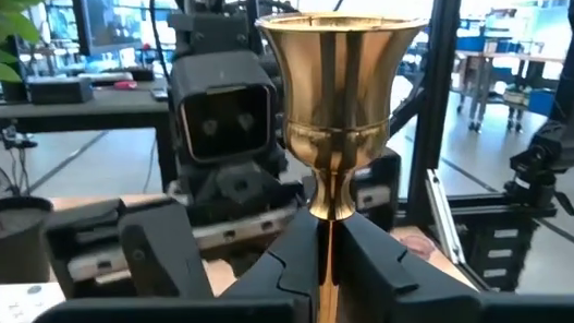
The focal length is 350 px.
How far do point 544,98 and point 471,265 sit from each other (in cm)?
433.1

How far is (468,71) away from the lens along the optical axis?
4.58m

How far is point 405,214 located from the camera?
2.061 ft

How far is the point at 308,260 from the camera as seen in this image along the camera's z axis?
7.1 centimetres

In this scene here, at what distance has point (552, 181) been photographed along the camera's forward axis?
2.077 ft

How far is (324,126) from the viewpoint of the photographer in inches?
3.26

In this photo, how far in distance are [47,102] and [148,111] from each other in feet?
0.76

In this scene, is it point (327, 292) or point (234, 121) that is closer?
point (327, 292)

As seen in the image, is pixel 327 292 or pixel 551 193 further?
pixel 551 193

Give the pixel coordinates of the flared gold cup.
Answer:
[342, 72]

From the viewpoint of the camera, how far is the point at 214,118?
0.572 ft

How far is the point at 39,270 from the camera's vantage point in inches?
17.20

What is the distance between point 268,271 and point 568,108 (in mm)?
704

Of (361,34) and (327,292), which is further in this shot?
(327,292)

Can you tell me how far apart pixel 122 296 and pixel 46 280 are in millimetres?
367

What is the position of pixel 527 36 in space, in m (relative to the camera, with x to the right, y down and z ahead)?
(2.997, -1.553, 4.317)

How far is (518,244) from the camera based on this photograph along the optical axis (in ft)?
2.16

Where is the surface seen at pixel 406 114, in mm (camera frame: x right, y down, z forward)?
(191, -75, 559)
